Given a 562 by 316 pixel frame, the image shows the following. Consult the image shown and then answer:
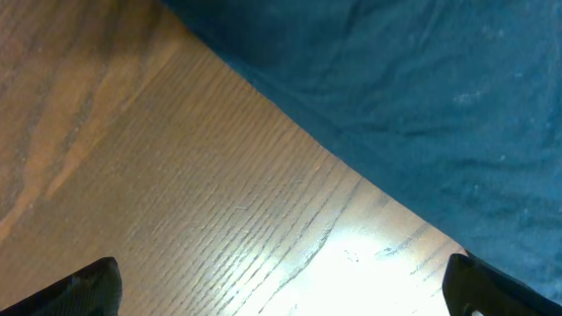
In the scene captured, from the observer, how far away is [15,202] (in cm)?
20.9

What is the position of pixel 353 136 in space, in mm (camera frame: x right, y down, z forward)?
(48, -14, 219)

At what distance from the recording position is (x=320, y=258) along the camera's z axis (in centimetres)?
23.9

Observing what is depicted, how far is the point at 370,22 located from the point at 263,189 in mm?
126

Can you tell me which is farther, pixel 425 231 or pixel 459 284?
pixel 425 231

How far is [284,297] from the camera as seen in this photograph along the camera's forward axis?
9.47 inches

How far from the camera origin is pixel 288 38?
20.2 centimetres

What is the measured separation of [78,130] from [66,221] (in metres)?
0.062

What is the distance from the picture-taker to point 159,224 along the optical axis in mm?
222

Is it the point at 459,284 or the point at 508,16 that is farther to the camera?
the point at 508,16

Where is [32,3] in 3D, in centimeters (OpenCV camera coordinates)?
(-14.8, -9.2, 19.4)

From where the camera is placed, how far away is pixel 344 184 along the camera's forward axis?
23.3 cm

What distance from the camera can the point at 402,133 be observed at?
21.9cm

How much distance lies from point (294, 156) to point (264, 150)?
0.068 ft

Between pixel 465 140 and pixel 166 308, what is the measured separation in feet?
0.783

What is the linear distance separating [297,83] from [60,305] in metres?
0.170

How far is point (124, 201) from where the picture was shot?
0.712ft

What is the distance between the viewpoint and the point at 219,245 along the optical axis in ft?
0.751

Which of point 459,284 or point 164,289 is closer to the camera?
point 459,284

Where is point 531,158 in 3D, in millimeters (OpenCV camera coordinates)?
(175, 0, 229)

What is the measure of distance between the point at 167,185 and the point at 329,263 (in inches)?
5.05

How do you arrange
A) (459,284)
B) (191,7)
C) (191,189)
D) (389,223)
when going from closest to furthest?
1. (459,284)
2. (191,7)
3. (191,189)
4. (389,223)

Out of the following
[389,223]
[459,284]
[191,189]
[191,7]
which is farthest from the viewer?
[389,223]
